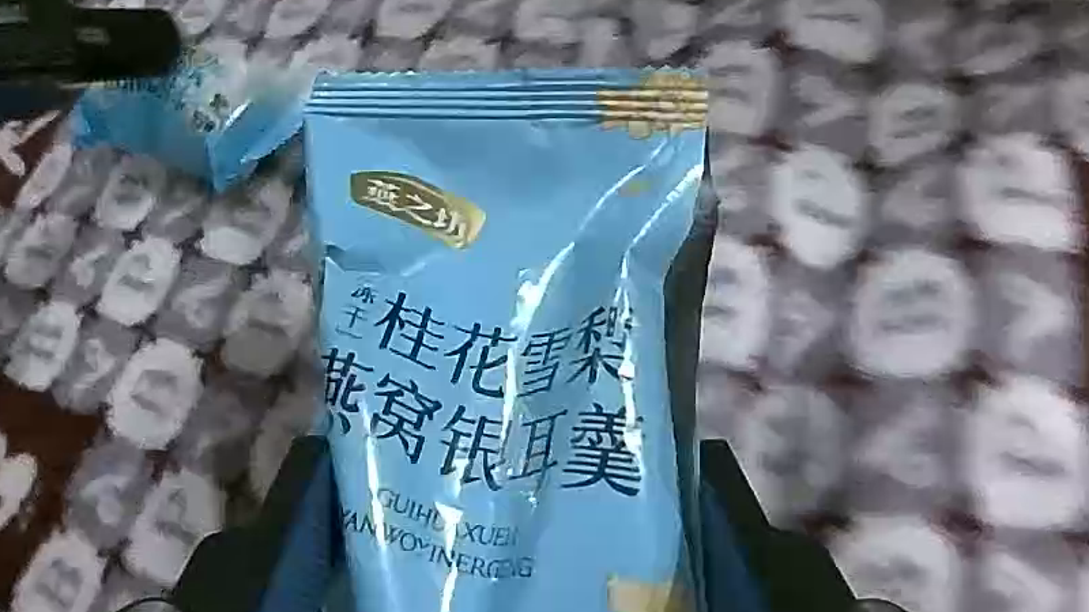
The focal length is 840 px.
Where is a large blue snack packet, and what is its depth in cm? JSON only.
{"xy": [513, 231], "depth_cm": 12.8}
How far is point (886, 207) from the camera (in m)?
0.165
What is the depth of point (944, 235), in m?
0.152
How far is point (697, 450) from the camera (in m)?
0.109
